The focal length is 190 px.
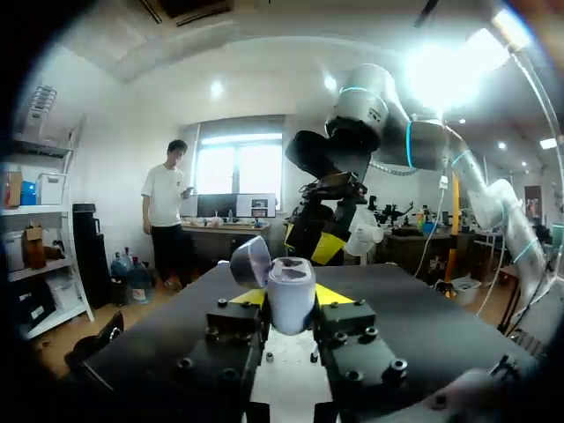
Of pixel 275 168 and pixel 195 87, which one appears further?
pixel 275 168

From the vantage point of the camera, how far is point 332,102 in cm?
242.4

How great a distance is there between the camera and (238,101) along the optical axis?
2.34 meters

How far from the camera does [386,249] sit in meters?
1.52

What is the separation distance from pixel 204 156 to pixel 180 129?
0.74 metres

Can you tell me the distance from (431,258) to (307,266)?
6.005 ft

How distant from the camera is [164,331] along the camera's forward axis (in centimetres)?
21.7

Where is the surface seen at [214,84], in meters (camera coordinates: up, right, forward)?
(1.744, -1.006, 1.856)

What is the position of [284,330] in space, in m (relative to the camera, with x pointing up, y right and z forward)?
(-0.064, -0.003, 0.089)

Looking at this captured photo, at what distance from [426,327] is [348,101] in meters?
0.42

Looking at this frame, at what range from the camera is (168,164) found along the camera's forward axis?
57.24 inches

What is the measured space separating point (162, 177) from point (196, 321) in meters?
1.66

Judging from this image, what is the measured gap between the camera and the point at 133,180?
1841 millimetres

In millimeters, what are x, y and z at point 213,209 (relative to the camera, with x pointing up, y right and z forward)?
(88, -1093, 2492)

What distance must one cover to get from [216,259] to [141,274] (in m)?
1.55

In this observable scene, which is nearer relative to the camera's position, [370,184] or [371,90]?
[371,90]

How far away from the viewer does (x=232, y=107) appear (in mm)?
2469

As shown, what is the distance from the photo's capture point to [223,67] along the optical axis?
5.165 ft

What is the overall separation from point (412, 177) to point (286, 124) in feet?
7.57

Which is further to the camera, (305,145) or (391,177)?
(391,177)

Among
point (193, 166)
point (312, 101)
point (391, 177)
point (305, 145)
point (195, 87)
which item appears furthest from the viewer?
point (193, 166)

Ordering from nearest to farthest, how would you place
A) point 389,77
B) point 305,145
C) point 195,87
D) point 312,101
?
point 305,145 < point 389,77 < point 195,87 < point 312,101

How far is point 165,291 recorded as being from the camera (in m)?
1.65
